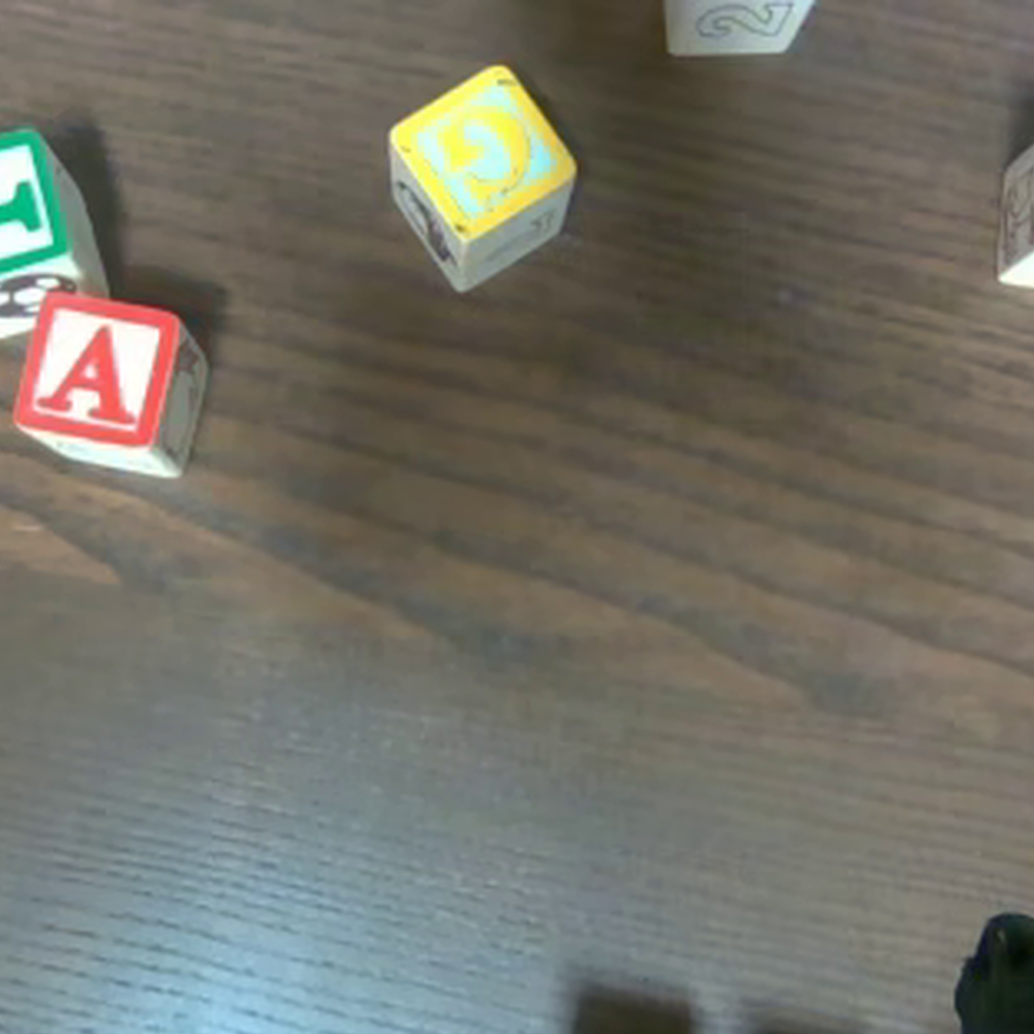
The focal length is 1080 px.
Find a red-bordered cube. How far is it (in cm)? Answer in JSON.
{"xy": [111, 386], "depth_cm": 22.2}
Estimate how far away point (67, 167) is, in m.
0.259
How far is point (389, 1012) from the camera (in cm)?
24.3
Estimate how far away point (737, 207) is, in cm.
25.7
